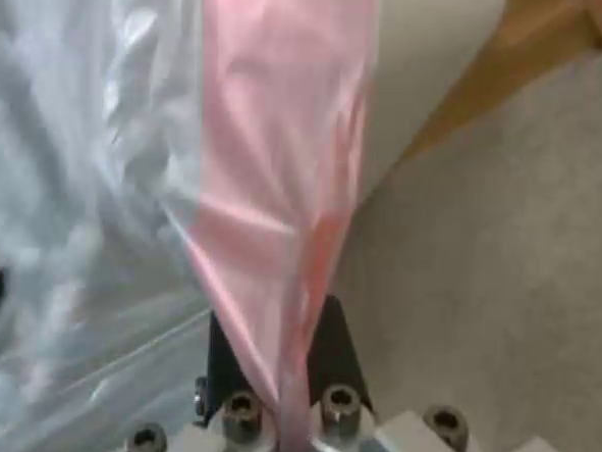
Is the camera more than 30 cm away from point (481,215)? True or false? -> true
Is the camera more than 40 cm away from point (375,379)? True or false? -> true
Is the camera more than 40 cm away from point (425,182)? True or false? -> true
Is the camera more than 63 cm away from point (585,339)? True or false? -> false
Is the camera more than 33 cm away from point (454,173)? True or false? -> true
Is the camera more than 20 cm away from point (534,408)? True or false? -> true
